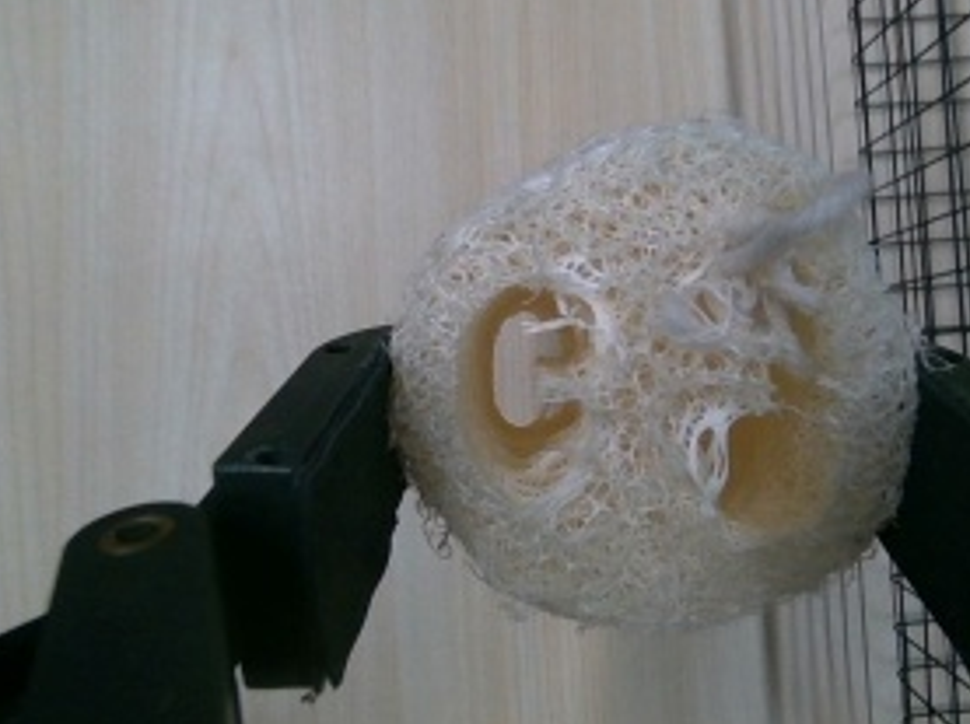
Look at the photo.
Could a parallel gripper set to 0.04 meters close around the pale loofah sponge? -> no
